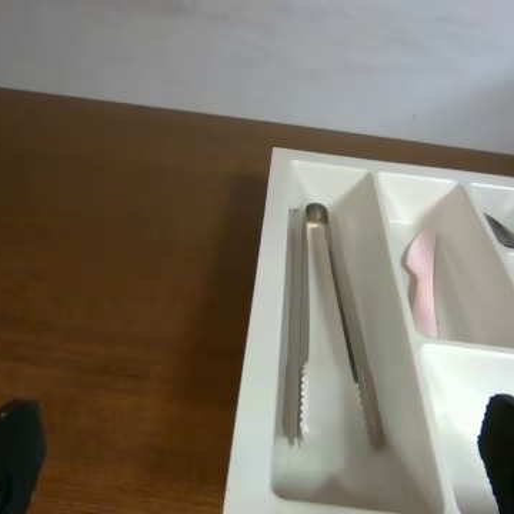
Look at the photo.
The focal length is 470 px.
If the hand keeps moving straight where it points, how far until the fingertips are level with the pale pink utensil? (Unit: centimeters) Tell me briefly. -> About 28.3 cm, forward only.
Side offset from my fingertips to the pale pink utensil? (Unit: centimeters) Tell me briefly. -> It's 13.2 cm right.
